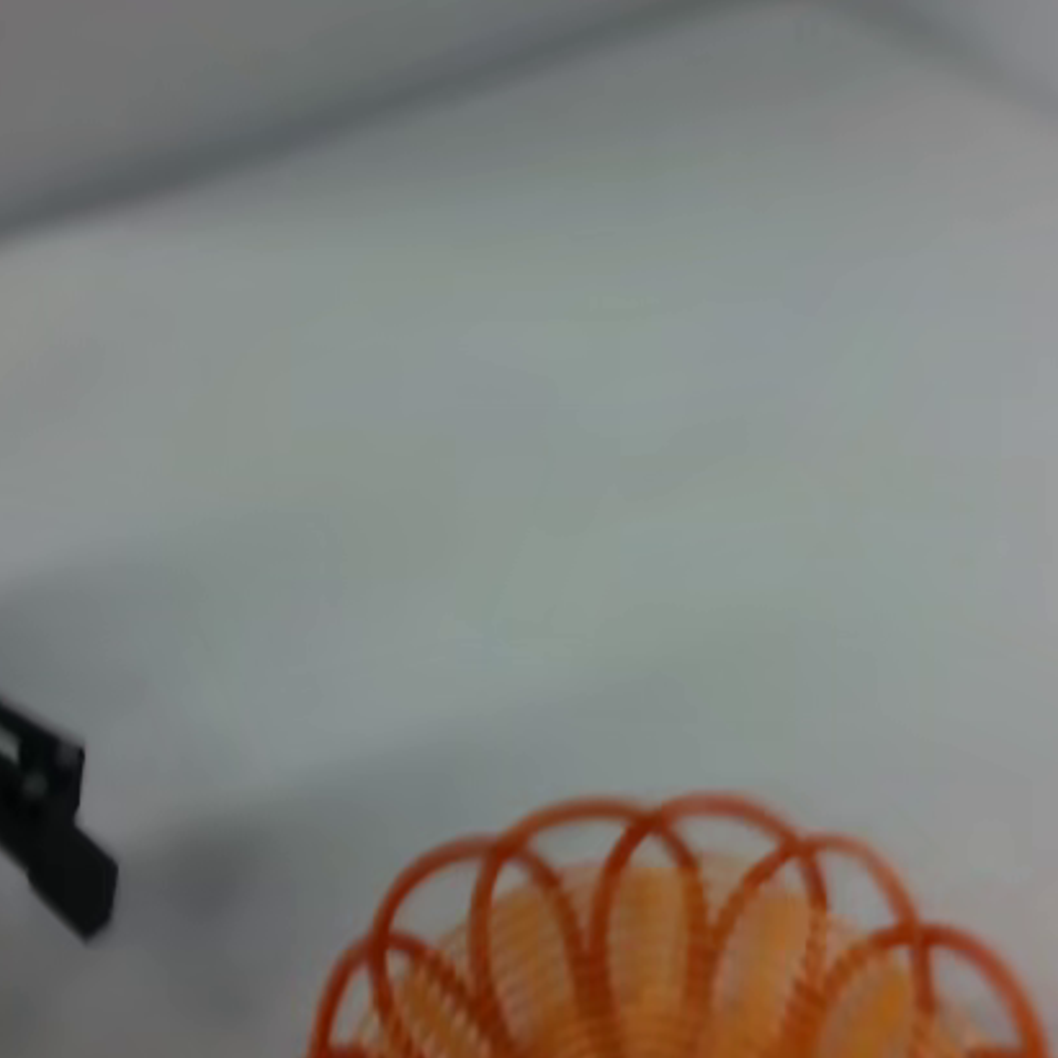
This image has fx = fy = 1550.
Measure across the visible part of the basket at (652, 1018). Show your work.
Real size ~ 12.3 cm
Edges: (323, 996), (1025, 996)
Size in the image = 1025 - 323 = 702 px
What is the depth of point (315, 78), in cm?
73.5
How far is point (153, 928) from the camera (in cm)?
37.4
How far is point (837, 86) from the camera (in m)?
0.676
